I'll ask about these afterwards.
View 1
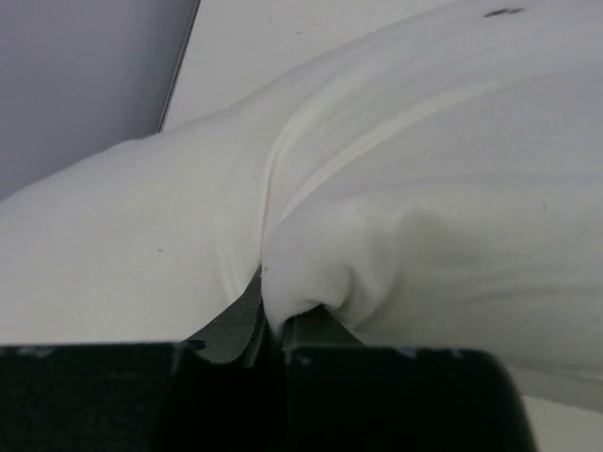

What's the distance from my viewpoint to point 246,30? 453 millimeters
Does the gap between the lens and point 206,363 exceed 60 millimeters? no
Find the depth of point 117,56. 415 millimeters
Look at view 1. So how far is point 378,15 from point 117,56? 296 millimeters
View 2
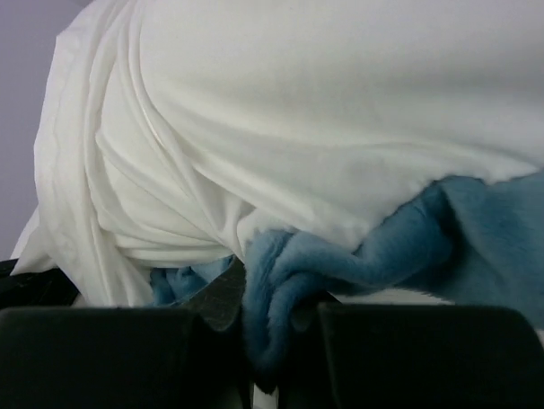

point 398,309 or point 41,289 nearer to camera point 398,309
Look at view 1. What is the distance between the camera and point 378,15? 403 millimeters
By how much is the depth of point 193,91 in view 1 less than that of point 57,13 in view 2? 298 millimeters
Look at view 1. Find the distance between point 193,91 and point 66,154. 163 millimeters
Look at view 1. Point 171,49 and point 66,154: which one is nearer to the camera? point 66,154
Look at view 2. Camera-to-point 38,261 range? 234 millimeters
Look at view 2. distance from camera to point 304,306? 80 millimeters
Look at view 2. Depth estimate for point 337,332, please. 32 millimeters
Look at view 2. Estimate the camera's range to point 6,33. 683 millimeters
